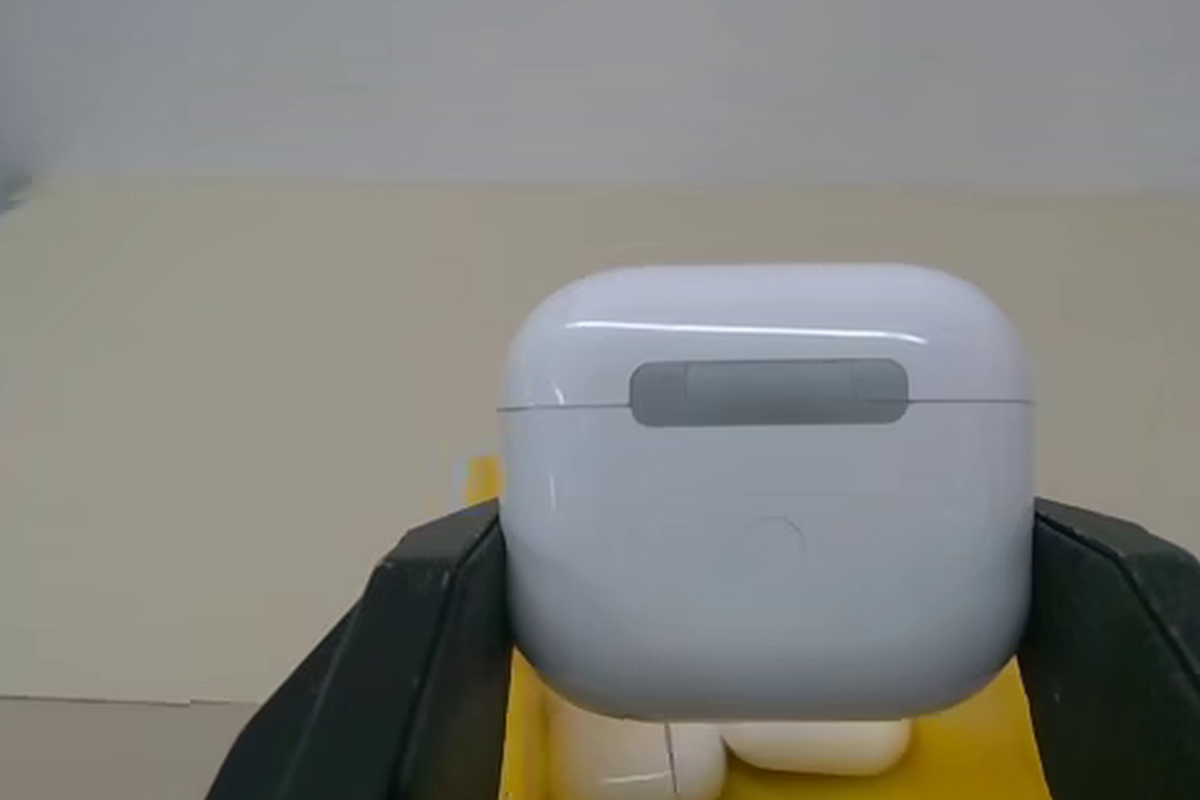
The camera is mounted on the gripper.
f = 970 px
**Looking at the picture, what's the actual width of the white case in cm?**
4.8

